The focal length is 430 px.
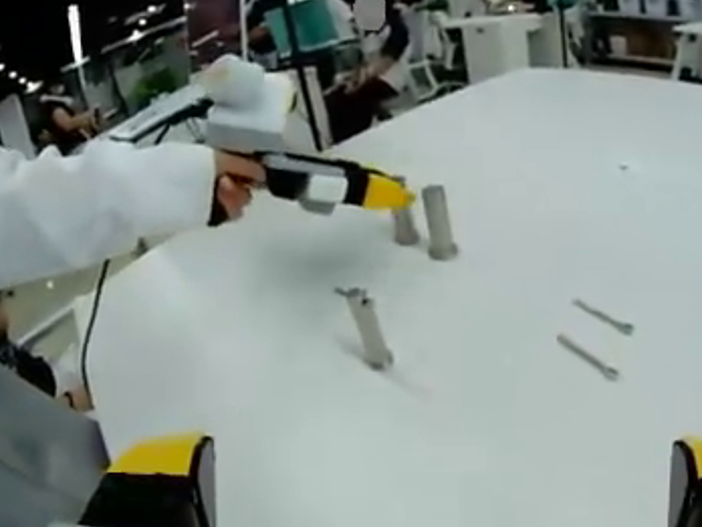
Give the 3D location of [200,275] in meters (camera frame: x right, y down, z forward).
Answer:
(-0.173, 0.014, 0.469)

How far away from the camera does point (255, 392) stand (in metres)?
0.297

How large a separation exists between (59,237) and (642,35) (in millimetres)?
5776

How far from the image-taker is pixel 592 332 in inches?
9.90

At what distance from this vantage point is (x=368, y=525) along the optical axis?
192mm

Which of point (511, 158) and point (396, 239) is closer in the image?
point (396, 239)

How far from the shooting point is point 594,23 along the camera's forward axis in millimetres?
4182

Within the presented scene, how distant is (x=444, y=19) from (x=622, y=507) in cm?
403.4

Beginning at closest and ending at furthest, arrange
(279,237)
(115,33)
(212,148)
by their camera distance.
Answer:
1. (212,148)
2. (279,237)
3. (115,33)

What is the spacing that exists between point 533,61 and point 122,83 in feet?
14.625

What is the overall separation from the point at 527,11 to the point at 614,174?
423.8cm

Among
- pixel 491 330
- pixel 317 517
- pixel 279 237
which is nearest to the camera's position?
pixel 317 517

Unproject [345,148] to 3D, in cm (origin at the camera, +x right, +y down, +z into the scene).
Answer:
(-1.2, -19.6, 71.3)

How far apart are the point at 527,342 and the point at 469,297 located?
0.066 meters

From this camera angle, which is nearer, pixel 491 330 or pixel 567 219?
pixel 491 330

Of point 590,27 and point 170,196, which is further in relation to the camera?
point 590,27

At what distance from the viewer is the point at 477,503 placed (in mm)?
186

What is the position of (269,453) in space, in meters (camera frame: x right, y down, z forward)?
(-0.055, 0.119, 0.249)

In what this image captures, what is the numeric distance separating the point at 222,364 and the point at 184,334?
74 mm

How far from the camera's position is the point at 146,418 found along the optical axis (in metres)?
0.300

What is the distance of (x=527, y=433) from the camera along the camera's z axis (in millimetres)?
210

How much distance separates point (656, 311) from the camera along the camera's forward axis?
0.245 metres

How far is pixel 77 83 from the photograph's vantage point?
393.4cm
